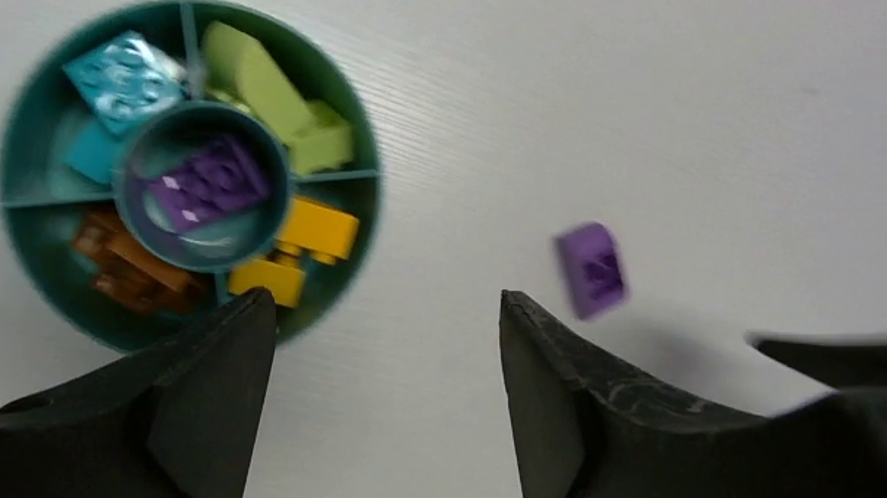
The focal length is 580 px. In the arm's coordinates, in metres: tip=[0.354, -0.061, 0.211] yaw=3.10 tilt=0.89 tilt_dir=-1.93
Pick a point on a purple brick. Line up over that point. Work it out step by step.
Purple brick: at (588, 247)
Going straight down, the gripper lands at: (293, 257)
Error right in the picture ≈ 0.201 m
Error up in the picture ≈ -0.003 m
Picture right, in the arm's axes = (cos(yaw), sin(yaw)) = (cos(3.10), sin(3.10)) = (-0.999, 0.042)
Picture up, in the arm's axes = (-sin(yaw), cos(yaw)) = (-0.042, -0.999)
Move = error right * picture right + error up * picture up = 0.201 * (-0.999, 0.042) + (-0.003) * (-0.042, -0.999) = (-0.201, 0.011) m
Goal = tip + move = (0.354, -0.061) + (-0.201, 0.011) = (0.153, -0.050) m
Length of the move = sqrt((-0.201)^2 + 0.011^2) = 0.201 m
Already lined up (within 0.02 m)? 0.201 >= 0.02, so no
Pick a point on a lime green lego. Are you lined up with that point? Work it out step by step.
Lime green lego: at (245, 74)
Going straight down, the gripper lands at: (293, 257)
Error right in the picture ≈ -0.025 m
Error up in the picture ≈ 0.078 m
Picture right, in the arm's axes = (cos(yaw), sin(yaw)) = (cos(3.10), sin(3.10)) = (-0.999, 0.042)
Picture up, in the arm's axes = (-sin(yaw), cos(yaw)) = (-0.042, -0.999)
Move = error right * picture right + error up * picture up = -0.025 * (-0.999, 0.042) + 0.078 * (-0.042, -0.999) = (0.022, -0.079) m
Goal = tip + move = (0.354, -0.061) + (0.022, -0.079) = (0.376, -0.140) m
Length of the move = sqrt(0.022^2 + (-0.079)^2) = 0.082 m
Lined up (within 0.02 m)? 0.082 >= 0.02, so no
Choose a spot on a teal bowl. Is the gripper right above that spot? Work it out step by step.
Teal bowl: at (43, 132)
Going straight down, the gripper lands at: (293, 257)
Error right in the picture ≈ -0.103 m
Error up in the picture ≈ 0.055 m
Picture right, in the arm's axes = (cos(yaw), sin(yaw)) = (cos(3.10), sin(3.10)) = (-0.999, 0.042)
Picture up, in the arm's axes = (-sin(yaw), cos(yaw)) = (-0.042, -0.999)
Move = error right * picture right + error up * picture up = -0.103 * (-0.999, 0.042) + 0.055 * (-0.042, -0.999) = (0.101, -0.059) m
Goal = tip + move = (0.354, -0.061) + (0.101, -0.059) = (0.455, -0.120) m
Length of the move = sqrt(0.101^2 + (-0.059)^2) = 0.117 m
Lined up (within 0.02 m)? 0.117 >= 0.02, so no
